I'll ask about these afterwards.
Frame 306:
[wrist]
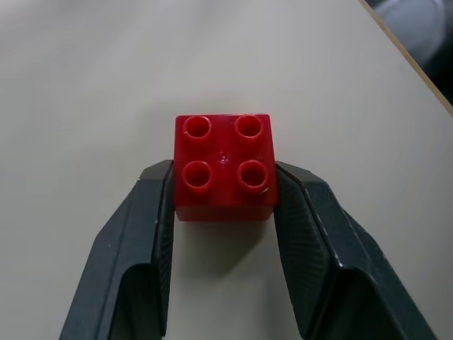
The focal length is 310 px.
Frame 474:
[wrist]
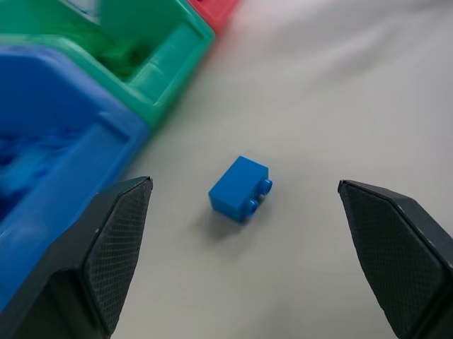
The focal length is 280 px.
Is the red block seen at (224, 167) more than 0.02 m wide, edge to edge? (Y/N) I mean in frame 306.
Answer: Y
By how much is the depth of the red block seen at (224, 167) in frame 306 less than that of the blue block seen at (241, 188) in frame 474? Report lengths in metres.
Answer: 0.06
